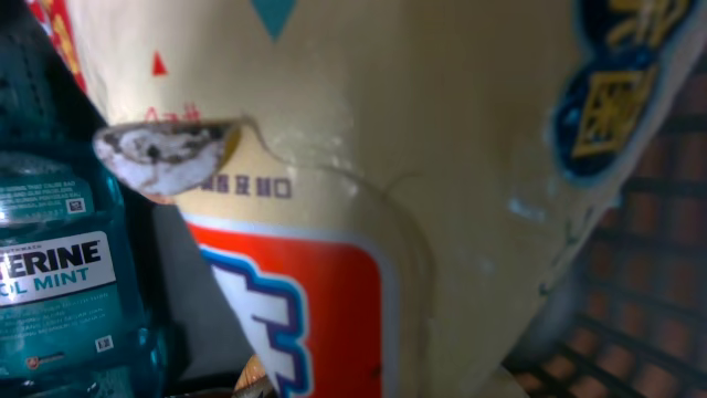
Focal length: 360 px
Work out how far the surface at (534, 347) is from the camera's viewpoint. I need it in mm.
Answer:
The depth is 257 millimeters.
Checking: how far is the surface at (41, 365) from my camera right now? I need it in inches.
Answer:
Depth: 6 inches.
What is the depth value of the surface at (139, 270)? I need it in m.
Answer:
0.18 meters or so.
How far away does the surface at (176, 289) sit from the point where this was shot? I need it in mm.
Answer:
It's 195 millimeters away.
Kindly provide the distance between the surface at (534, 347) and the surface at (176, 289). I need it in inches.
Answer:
Approximately 10 inches.
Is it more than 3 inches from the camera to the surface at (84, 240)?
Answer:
yes
